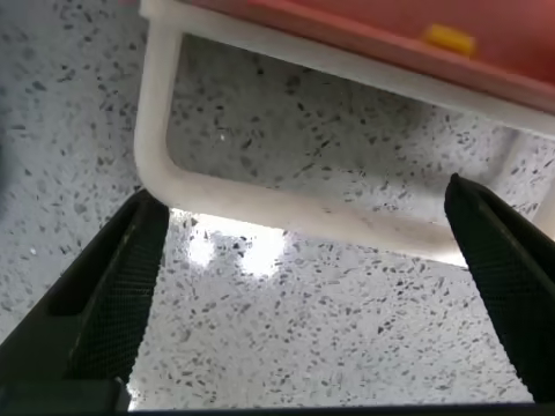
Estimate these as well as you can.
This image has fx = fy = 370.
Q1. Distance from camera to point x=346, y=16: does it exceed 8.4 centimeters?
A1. Yep

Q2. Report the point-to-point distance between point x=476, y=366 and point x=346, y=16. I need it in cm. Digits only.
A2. 19.3

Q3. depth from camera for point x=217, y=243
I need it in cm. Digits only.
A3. 16.3

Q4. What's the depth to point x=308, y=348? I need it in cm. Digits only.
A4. 18.8

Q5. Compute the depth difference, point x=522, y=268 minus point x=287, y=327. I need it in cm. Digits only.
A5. -10.0

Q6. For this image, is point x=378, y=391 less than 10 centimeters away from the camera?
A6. Nope

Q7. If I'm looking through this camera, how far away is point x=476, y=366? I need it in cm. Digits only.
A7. 20.5

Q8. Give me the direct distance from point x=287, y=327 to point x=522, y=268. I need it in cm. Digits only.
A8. 12.0

